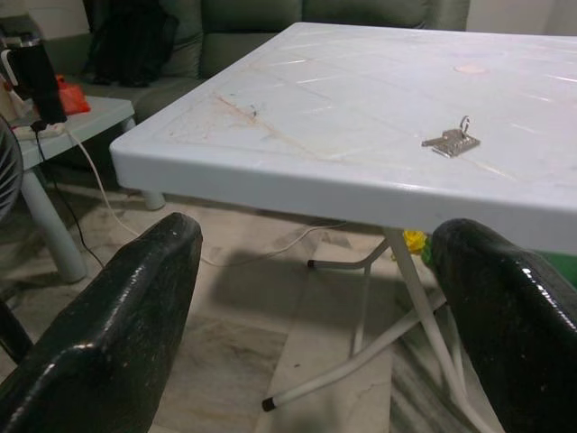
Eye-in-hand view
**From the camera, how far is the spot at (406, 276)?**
In this image, the depth of the spot at (406, 276) is roughly 577 millimeters.

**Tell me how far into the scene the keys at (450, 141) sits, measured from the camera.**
Measured from the camera, the keys at (450, 141) is 330 millimeters away.

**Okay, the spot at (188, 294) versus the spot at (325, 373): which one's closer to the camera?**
Weighing the spot at (188, 294) against the spot at (325, 373) for camera distance, the nearer is the spot at (188, 294).

